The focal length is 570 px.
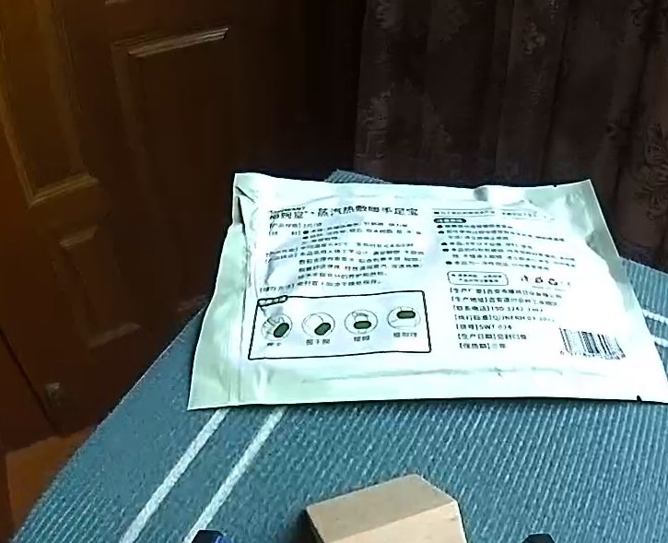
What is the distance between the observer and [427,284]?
0.581ft

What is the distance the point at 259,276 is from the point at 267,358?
0.115 feet

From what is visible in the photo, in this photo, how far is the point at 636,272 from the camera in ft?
0.637

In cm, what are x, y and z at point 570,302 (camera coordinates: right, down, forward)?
(7.6, 0.8, 17.2)

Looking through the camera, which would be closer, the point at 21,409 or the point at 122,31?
the point at 122,31

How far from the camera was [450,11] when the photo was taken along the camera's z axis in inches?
23.80

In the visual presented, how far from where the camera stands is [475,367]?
153 millimetres

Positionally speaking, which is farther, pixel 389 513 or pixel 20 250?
pixel 20 250

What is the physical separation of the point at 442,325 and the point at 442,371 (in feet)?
0.055

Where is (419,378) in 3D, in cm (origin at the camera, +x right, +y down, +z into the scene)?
(2.3, 2.9, 15.1)

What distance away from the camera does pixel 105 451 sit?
0.141m

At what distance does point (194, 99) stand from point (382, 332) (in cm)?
71.3

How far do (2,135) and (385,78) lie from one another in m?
0.514

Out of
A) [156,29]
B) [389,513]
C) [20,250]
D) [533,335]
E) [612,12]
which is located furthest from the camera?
[20,250]

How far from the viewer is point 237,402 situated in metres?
0.150

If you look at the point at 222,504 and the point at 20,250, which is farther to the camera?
the point at 20,250

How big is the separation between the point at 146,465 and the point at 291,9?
2.507 feet

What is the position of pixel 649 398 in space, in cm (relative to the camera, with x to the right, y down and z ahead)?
(9.4, 3.4, 14.7)

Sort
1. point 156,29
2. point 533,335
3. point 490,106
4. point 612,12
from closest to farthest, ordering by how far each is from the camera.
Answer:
point 533,335 < point 612,12 < point 490,106 < point 156,29

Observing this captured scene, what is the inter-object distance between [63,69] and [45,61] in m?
0.028

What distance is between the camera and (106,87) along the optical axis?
2.341 feet

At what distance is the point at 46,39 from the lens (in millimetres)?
635

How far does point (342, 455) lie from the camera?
0.455 ft
